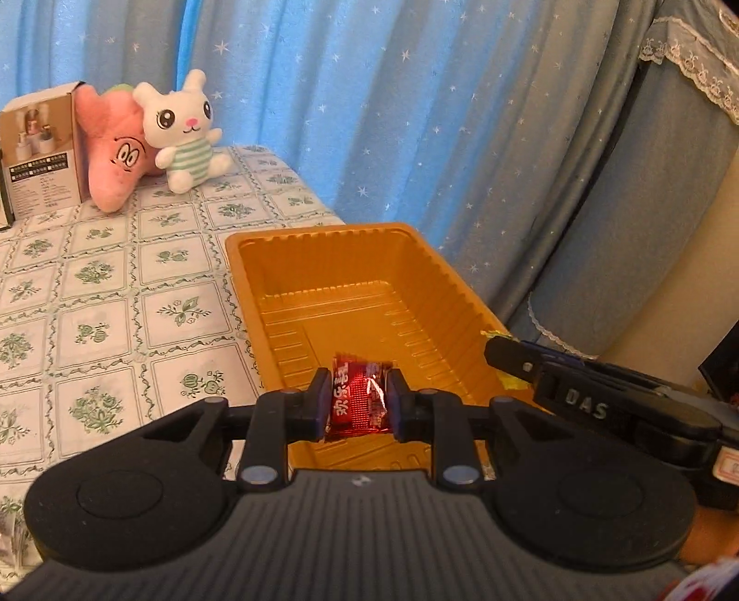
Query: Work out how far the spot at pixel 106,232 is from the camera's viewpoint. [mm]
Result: roughly 365 mm
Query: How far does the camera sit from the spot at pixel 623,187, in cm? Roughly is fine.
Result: roughly 74 cm
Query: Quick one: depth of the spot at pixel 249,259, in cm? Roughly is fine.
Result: roughly 32 cm
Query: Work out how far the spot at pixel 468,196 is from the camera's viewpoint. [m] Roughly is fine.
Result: roughly 1.04 m
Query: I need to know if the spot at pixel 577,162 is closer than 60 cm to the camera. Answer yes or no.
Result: no
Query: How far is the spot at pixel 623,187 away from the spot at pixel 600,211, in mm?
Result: roughly 124 mm
